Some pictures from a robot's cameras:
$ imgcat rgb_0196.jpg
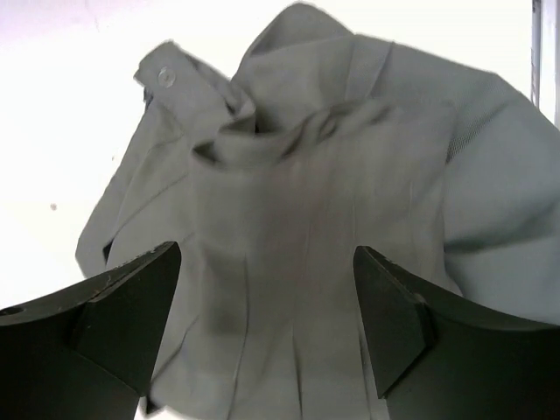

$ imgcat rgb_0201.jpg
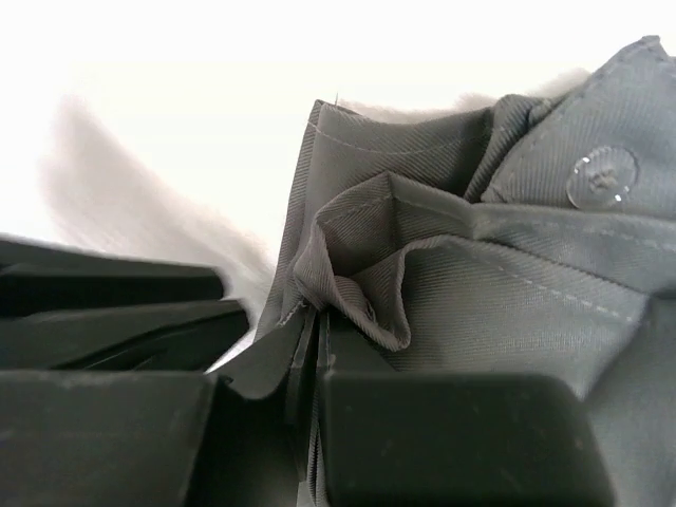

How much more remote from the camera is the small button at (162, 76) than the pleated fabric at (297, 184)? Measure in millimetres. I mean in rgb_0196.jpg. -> ~51 mm
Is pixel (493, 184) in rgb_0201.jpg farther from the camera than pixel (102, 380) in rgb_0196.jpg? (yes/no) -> yes
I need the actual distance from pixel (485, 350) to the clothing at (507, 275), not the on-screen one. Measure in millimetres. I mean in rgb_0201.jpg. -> ~24 mm
